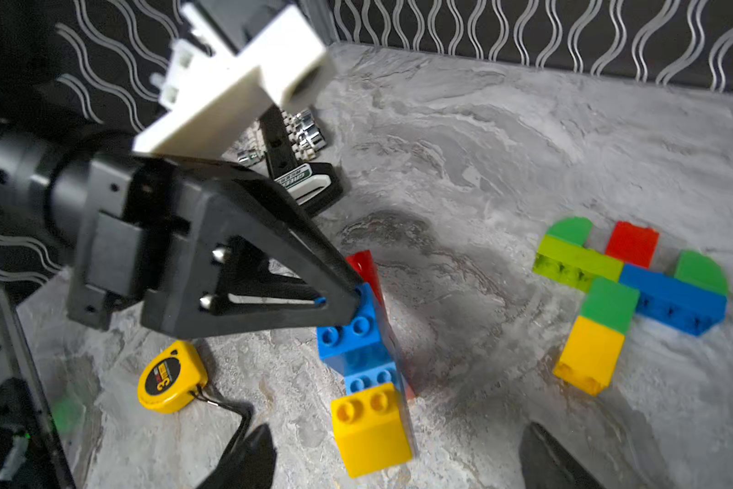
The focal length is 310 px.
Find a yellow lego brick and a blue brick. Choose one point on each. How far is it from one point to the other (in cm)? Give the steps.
Yellow lego brick: at (588, 359), depth ≈ 21.8 cm
Blue brick: at (689, 307), depth ≈ 22.1 cm
Offset across the image ≈ 8.1 cm
Depth offset = 22.1 - 21.8 = 0.3 cm
Straight-line distance = sqrt(offset across the image^2 + depth offset^2) = sqrt(8.1^2 + 0.3^2) = 8.1 cm
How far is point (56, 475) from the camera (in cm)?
29.5
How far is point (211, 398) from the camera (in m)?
0.30
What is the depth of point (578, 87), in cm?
41.6
